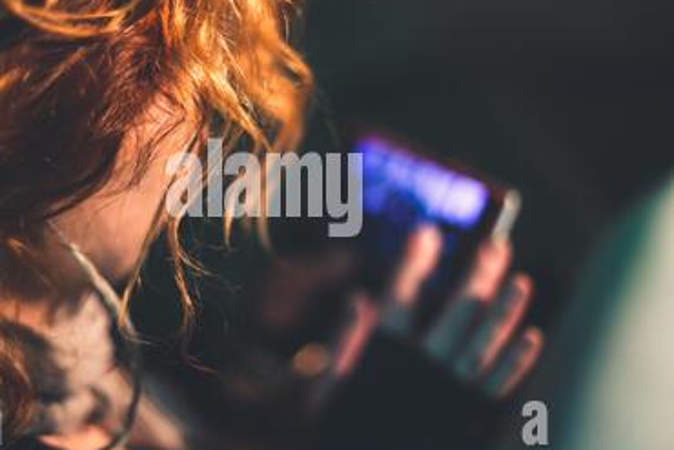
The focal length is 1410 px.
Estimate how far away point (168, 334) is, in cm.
91.5
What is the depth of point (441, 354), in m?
0.960
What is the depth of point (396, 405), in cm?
101.0
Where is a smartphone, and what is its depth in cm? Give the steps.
Location: (425, 203)
Opposite edges: (350, 150), (503, 237)
Span in pixels = √((503 − 350)² + (237 − 150)²) = 176 px
True span ≈ 12.0 cm
Distance from the camera = focal length × true span / span in pixels = 1410 × 12.0 / 176 = 96.1 cm
